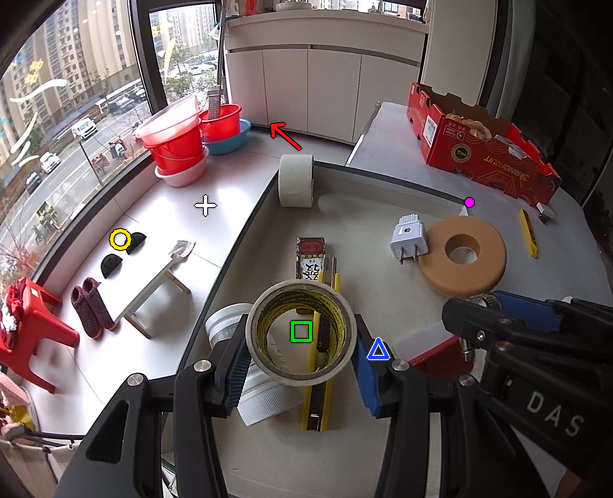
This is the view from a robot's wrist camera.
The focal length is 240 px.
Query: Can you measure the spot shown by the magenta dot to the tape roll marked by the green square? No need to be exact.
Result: Around 29 cm
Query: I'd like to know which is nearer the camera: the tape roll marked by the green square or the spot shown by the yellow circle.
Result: The tape roll marked by the green square
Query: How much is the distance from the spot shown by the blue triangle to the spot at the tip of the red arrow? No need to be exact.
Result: Around 158 cm
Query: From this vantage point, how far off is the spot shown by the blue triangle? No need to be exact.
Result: Around 9 cm
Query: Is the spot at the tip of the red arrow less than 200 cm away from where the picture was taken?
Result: Yes
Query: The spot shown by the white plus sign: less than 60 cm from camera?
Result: No
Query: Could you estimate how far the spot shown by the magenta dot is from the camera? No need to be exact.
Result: Around 26 cm
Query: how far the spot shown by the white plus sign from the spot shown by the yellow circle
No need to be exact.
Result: Around 49 cm
